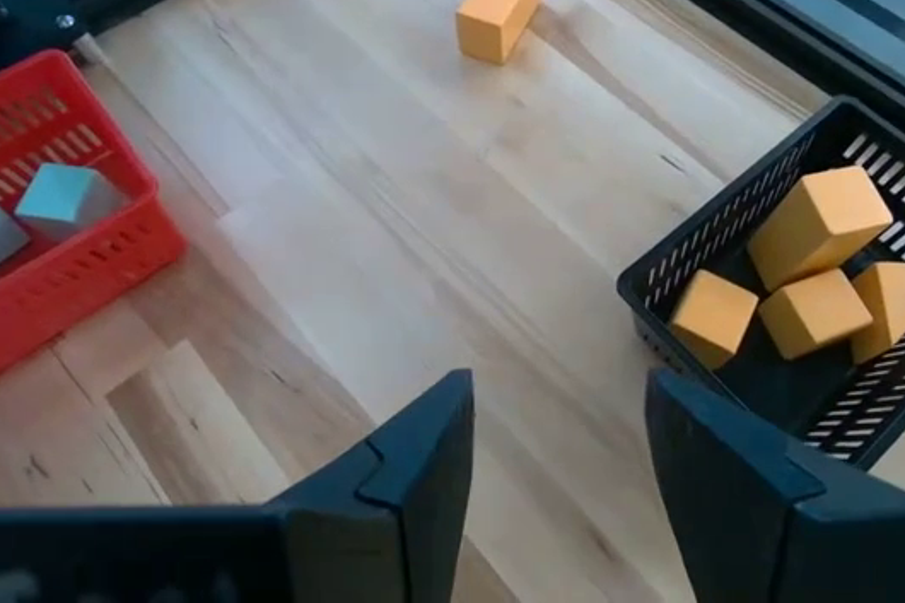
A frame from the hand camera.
lateral gap from the jaws to the black basket @ (842, 405) (cm; positive means right): 13.7
Fingers up or down in cam image for the black basket @ (842, 405): down
remaining stroke from the jaw tips to the black basket @ (842, 405) (cm): 12.1
